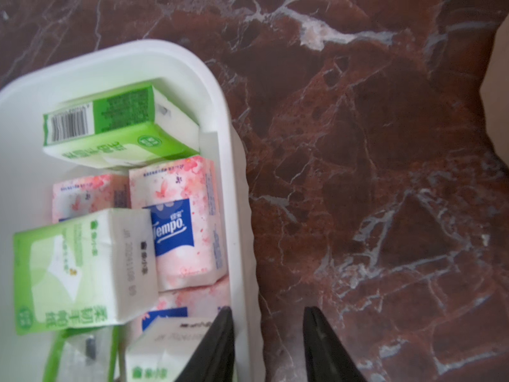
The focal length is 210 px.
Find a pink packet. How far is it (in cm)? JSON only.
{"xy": [90, 194], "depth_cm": 13.3}
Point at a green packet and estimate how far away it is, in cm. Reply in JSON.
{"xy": [120, 128], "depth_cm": 11.8}
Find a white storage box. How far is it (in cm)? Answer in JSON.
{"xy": [14, 173], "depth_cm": 13.7}
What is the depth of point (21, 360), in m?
0.136
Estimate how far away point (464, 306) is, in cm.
12.5
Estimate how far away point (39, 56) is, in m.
0.212
